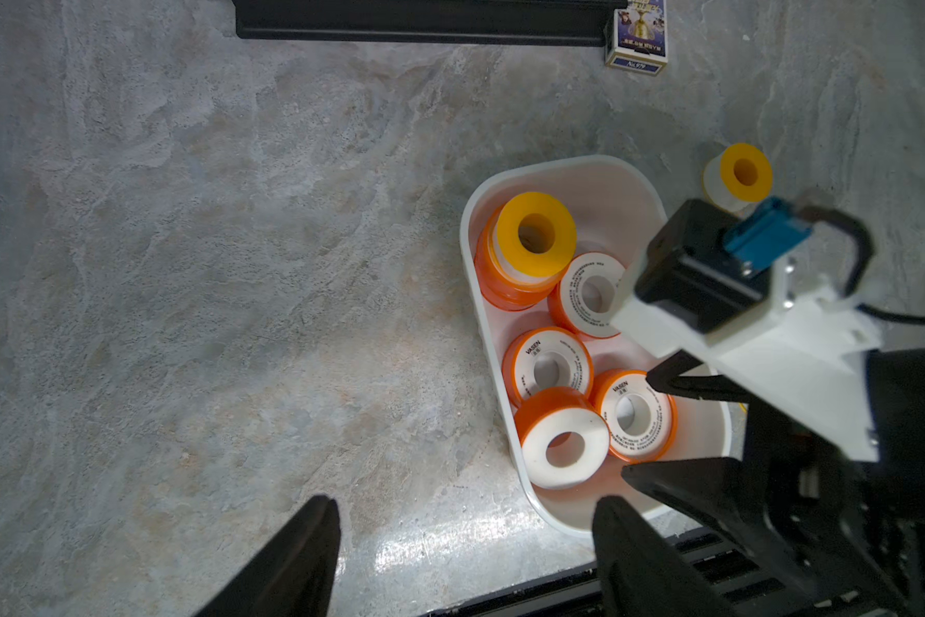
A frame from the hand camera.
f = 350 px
1. Is the white storage box at (609, 197) on the gripper's right or left side? Answer in a sentence.
From the hand's current position, the white storage box at (609, 197) is to the right.
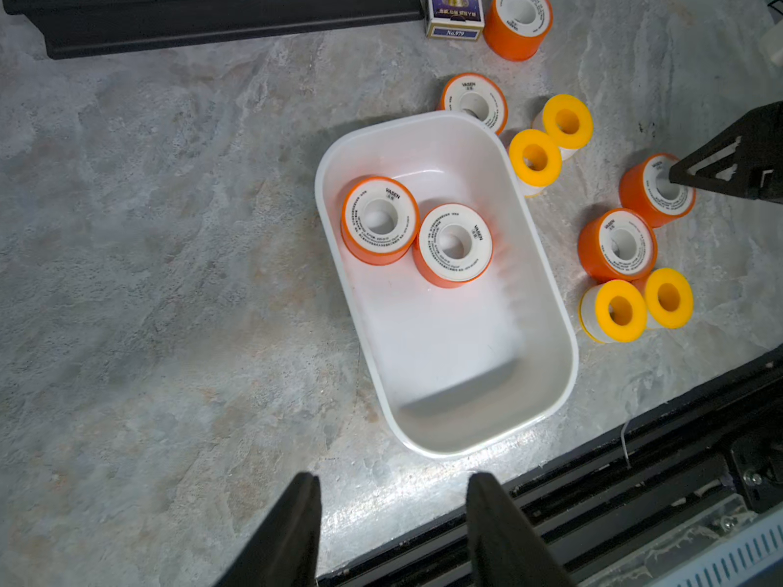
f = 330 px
2. Is the shallow white plastic storage box at (470, 353) on the gripper's right or left side? Answer in a sentence.
From the hand's current position, the shallow white plastic storage box at (470, 353) is to the right.
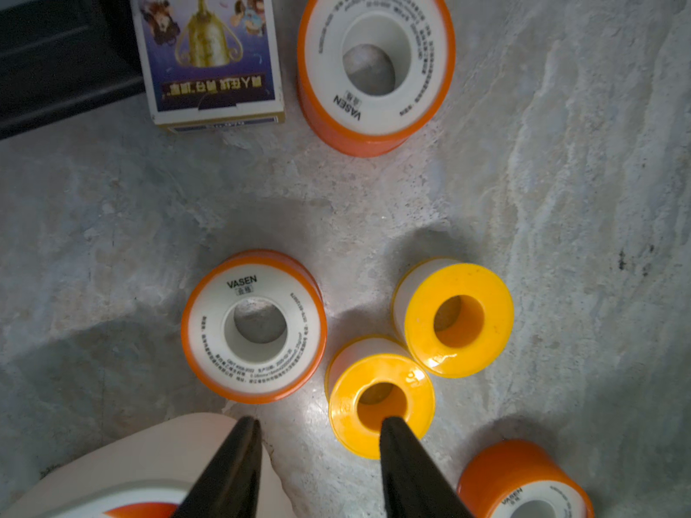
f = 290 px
3. Is the orange spool at (511, 484) on the gripper's right or left side? Answer in a sentence.
From the hand's current position, the orange spool at (511, 484) is to the right.
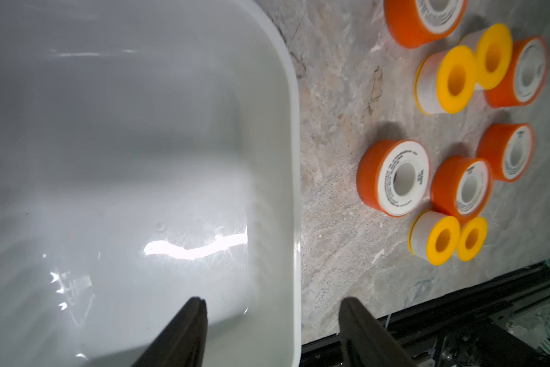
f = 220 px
4. Is the orange roll at (507, 142) on the gripper's right or left side? Answer in a sentence.
From the hand's current position, the orange roll at (507, 142) is to the right.
